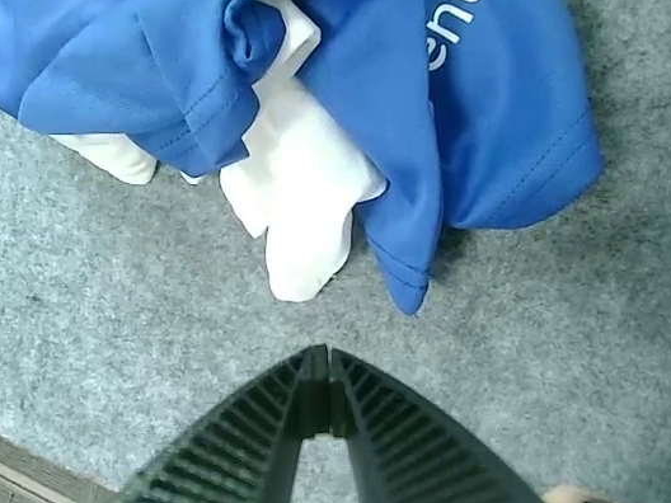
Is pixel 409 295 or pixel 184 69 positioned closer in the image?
pixel 184 69

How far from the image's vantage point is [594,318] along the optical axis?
8.69 inches

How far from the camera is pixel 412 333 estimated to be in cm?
24.5

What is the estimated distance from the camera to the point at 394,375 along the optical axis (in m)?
0.248

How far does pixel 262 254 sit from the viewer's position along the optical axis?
0.268m

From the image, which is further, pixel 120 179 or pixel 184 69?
pixel 120 179

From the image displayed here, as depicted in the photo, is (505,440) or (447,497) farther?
(505,440)

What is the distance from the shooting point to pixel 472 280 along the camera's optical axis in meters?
0.237

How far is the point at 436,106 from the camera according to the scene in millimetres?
215

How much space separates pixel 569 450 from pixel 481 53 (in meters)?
0.156

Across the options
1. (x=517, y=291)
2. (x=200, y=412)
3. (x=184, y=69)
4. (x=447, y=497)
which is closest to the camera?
(x=447, y=497)

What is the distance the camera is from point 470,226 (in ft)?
0.691

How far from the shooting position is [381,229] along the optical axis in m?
0.222

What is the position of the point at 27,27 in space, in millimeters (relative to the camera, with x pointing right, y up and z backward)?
(-106, 78, -205)

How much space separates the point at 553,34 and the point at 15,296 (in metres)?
0.288

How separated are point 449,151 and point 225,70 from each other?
8.6cm

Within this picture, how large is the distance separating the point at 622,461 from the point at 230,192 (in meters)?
0.189

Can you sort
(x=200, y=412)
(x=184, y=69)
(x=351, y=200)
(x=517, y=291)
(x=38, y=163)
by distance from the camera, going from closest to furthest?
1. (x=184, y=69)
2. (x=351, y=200)
3. (x=517, y=291)
4. (x=200, y=412)
5. (x=38, y=163)

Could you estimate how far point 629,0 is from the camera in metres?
0.218

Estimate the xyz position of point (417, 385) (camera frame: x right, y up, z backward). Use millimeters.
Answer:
(35, -58, -244)

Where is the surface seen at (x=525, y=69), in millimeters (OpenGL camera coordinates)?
(65, 62, -196)

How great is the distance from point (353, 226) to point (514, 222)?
72 millimetres

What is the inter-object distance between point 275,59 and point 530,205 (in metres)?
0.099
